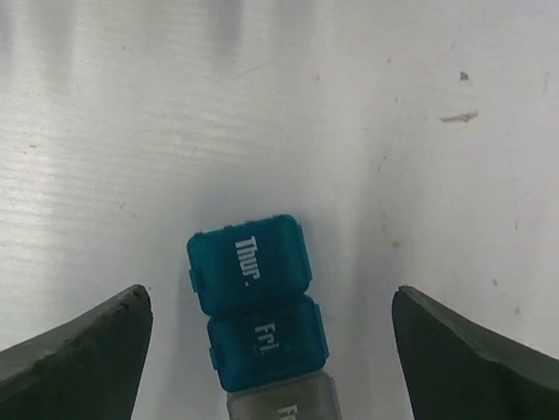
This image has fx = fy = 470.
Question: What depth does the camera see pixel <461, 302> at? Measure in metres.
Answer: 0.194

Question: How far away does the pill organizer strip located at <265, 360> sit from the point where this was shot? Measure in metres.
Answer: 0.160

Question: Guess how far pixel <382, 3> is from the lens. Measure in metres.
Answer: 0.185

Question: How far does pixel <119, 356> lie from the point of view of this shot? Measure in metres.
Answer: 0.117

